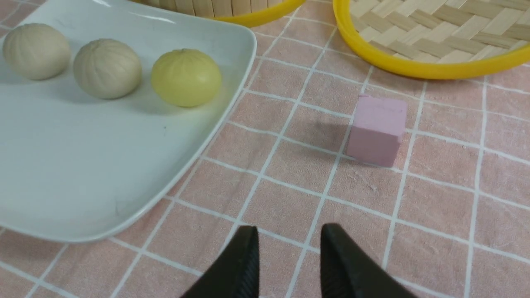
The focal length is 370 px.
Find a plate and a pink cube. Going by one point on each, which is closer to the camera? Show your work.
Plate: at (98, 154), depth ≈ 28.5 cm
Pink cube: at (378, 128), depth ≈ 25.4 cm
Comparison: 25.4 < 28.5
Closer: pink cube
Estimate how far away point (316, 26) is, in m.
0.39
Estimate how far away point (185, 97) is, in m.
0.29
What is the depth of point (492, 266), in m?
0.23
